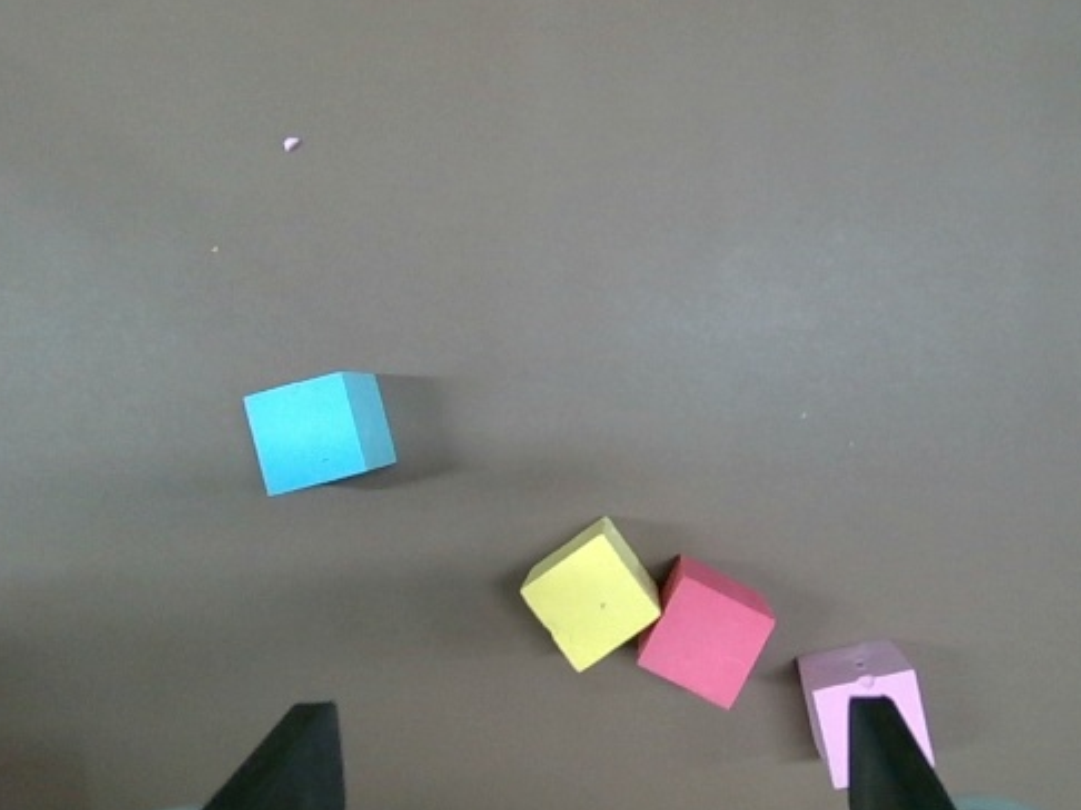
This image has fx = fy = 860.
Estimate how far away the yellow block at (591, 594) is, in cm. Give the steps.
Physical span ≈ 6.5 cm
Edges: (559, 548), (626, 642)
Apparent span = √((626 − 559)² + (642 − 548)²) = 115 px
Depth = focal length × physical span / apparent span = 860 × 6.5 / 115 = 48.6 cm
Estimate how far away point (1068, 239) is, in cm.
54.6
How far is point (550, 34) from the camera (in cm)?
54.3
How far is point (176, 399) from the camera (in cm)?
54.7
